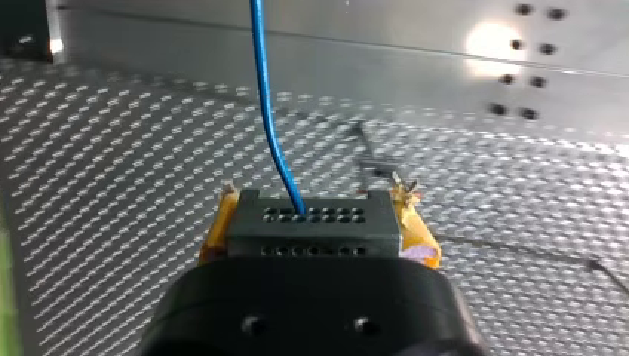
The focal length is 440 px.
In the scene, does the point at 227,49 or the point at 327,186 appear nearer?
the point at 227,49

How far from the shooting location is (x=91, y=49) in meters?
0.409

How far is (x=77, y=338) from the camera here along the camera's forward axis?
0.550 m

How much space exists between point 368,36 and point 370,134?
0.092m

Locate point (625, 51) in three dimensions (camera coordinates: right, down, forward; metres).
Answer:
(0.285, -0.120, 0.406)

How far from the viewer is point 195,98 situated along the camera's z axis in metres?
0.427

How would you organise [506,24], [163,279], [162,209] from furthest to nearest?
[163,279] → [162,209] → [506,24]

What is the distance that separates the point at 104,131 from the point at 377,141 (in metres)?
0.271

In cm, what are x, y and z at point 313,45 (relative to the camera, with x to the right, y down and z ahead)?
(0.0, -12.6, 40.6)

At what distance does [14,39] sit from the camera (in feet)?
1.326

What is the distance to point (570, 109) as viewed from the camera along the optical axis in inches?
16.81

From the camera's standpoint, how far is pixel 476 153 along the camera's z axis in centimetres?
44.6

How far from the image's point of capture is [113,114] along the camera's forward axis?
434 mm

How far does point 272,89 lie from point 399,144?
0.449ft

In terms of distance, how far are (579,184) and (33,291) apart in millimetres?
617

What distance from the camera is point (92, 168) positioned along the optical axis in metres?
0.457

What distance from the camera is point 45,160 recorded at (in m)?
0.454

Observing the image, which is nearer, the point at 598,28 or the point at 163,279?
the point at 598,28

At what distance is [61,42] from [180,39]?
109 millimetres

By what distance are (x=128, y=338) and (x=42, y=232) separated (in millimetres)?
166

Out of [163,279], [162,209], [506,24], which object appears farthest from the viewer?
[163,279]

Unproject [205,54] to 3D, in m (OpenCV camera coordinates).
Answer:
(-0.099, -0.118, 0.410)
